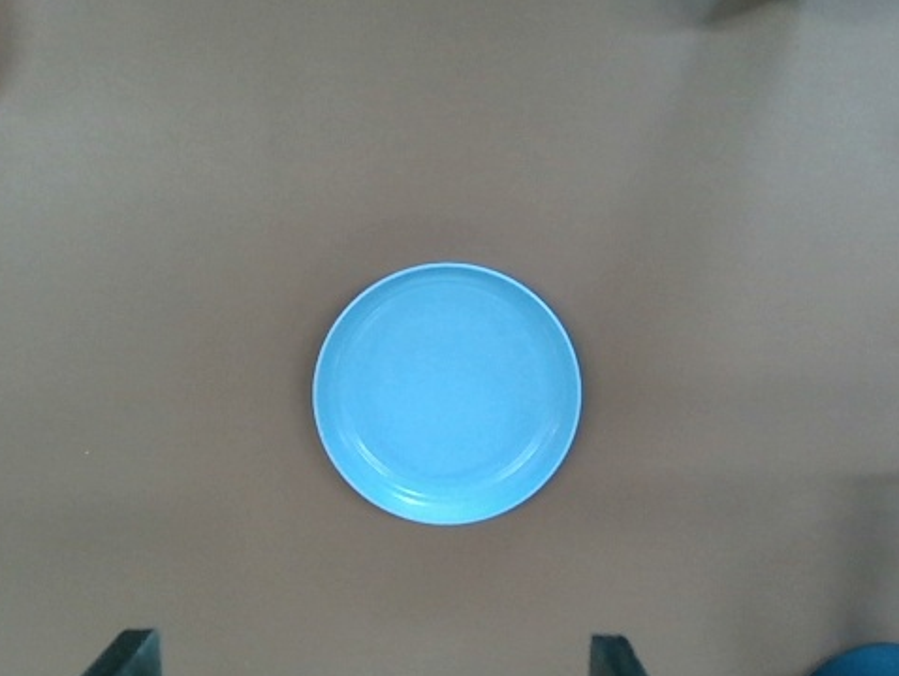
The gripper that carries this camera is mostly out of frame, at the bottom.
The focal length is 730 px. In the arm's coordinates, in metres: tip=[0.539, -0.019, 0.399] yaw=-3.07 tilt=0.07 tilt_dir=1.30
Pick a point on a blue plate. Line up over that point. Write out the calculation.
Blue plate: pixel (446, 394)
Where the gripper would land: (422, 371)
Offset right in the picture ≈ 0.018 m
Offset up in the picture ≈ -0.018 m
Picture right, in the arm's axes = (cos(yaw), sin(yaw)) = (cos(-3.07), sin(-3.07)) = (-0.997, -0.072)
Picture up, in the arm's axes = (-sin(yaw), cos(yaw)) = (0.072, -0.997)
Move = offset right × picture right + offset up × picture up = 0.018 × (-0.997, -0.072) + (-0.018) × (0.072, -0.997) = (-0.019, 0.017) m
New position = tip + move = (0.539, -0.019) + (-0.019, 0.017) = (0.520, -0.002) m
Distance to move = √((-0.019)² + 0.017²) = 0.025 m
Lined up already (within 0.02 m)? 0.025 ≥ 0.02, so no
